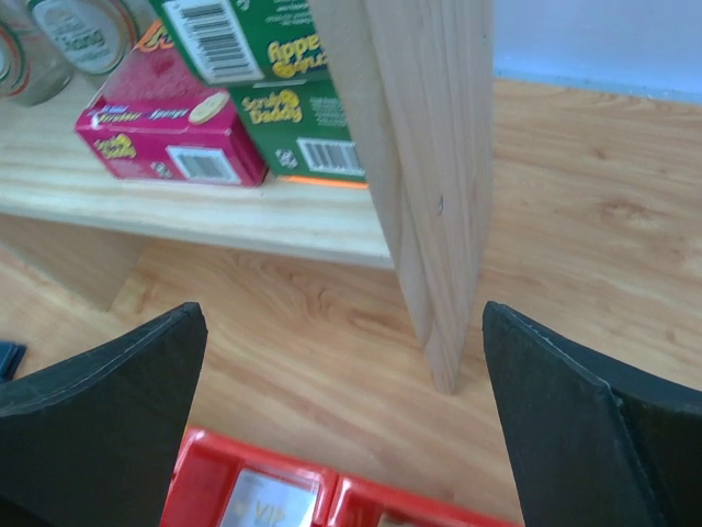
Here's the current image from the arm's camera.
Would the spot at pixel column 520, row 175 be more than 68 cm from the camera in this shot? No.
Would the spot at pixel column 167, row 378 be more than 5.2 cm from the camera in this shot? Yes.
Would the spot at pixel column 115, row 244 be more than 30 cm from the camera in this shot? Yes.
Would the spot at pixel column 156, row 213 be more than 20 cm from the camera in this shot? Yes.
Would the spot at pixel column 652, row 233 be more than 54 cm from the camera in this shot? No.
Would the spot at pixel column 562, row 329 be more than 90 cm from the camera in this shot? No.
